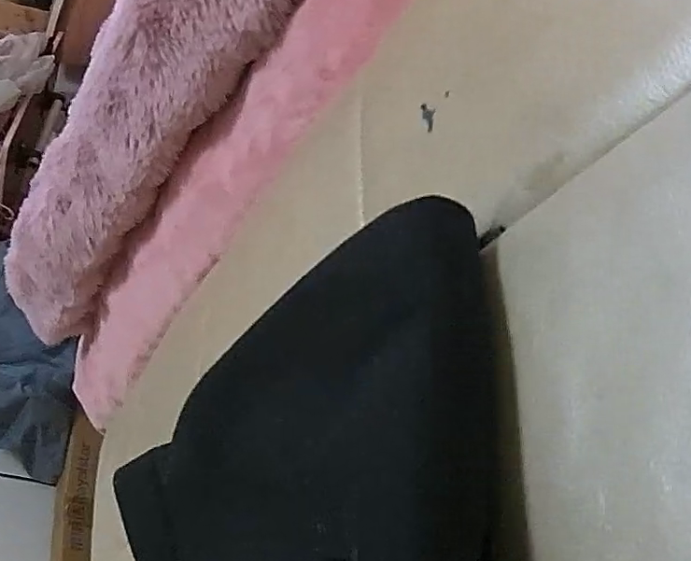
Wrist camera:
Give the depth of the spot at pixel (90, 248) relative to the camera. (Unit: millimeters) 591 millimetres
Check if the spot at pixel (462, 256) is closer to camera than the spot at pixel (603, 399). Reply YES or NO. NO
the spot at pixel (32, 231) further than 300 millimetres from cam
Reply YES or NO. YES
How far does the camera sit from the spot at pixel (312, 344)? (Unit: millimeters) 196 millimetres
Of the two, the spot at pixel (416, 391) and the spot at pixel (632, 524), which is closest to the camera? the spot at pixel (632, 524)
